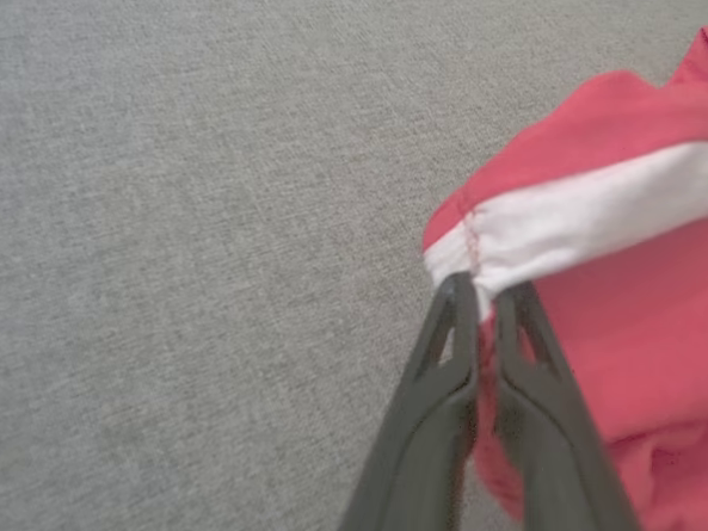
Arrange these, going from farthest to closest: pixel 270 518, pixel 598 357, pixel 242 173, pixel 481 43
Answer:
pixel 481 43 → pixel 242 173 → pixel 270 518 → pixel 598 357

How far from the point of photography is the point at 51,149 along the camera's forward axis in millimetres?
174

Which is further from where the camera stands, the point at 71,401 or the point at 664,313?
the point at 71,401

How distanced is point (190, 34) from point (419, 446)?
18.4cm

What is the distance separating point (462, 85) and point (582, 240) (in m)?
0.139

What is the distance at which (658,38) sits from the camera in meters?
0.265

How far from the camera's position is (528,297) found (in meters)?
0.090

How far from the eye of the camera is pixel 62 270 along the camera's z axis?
155mm

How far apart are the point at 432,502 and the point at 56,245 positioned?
0.126 metres

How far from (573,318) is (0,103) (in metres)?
0.168

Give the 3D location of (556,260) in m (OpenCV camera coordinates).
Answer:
(0.034, -0.001, 0.093)

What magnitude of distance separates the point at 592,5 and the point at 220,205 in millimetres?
220

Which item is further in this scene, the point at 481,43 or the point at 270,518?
the point at 481,43

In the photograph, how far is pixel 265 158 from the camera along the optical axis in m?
0.182

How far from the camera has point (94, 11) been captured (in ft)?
0.701

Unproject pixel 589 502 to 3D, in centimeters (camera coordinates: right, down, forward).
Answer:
(2.5, 2.6, 6.1)

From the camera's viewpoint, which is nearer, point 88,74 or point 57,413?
point 57,413

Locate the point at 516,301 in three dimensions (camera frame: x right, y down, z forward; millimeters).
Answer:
(26, 6, 91)

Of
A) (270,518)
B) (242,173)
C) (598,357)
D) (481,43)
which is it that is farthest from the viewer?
(481,43)

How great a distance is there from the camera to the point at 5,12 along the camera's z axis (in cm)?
20.7

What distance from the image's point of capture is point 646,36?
0.264 meters

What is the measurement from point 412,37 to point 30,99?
5.11 inches

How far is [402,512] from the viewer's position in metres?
0.064
